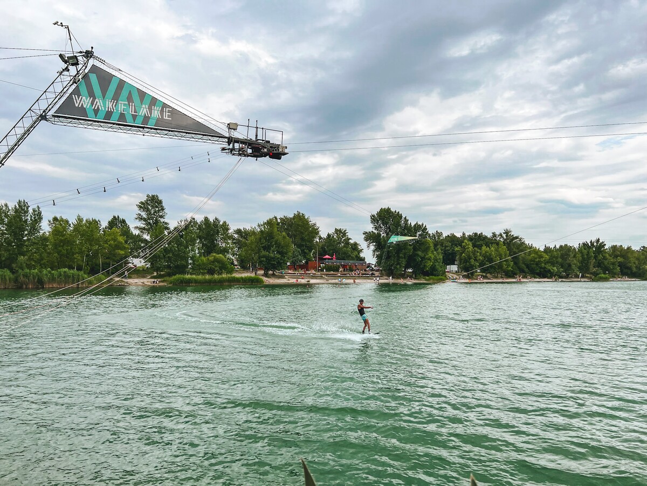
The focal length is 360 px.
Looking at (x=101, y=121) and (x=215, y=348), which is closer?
(x=101, y=121)

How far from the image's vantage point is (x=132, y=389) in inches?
656

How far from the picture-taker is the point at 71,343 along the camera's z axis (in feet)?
86.7

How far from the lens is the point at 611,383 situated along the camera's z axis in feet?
58.8

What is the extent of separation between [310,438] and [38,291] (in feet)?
246

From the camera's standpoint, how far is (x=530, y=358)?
22422 mm

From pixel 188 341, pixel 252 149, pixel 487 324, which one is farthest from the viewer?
pixel 487 324

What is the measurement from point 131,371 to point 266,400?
9.20 metres

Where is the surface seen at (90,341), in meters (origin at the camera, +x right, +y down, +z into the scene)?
(-17.73, 7.44, 27.42)

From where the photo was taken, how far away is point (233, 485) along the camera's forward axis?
945cm

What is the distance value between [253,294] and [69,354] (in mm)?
44072

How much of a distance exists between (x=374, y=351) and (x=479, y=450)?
42.3ft

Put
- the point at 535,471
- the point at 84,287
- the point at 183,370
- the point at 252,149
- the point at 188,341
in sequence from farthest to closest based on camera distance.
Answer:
the point at 84,287 → the point at 188,341 → the point at 252,149 → the point at 183,370 → the point at 535,471

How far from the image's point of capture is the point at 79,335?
29.6m

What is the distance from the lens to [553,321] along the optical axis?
38.8 metres

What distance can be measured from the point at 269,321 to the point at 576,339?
26292 mm

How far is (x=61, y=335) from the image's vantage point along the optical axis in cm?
2980

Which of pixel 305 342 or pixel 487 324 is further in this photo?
pixel 487 324

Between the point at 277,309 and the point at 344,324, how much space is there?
13.3 meters

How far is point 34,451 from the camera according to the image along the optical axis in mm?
11227

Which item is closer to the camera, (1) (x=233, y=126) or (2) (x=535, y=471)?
(2) (x=535, y=471)

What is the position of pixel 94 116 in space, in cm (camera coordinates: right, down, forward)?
(-1251, -688, 1972)

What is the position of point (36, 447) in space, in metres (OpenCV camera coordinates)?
(-9.09, 6.48, 11.42)
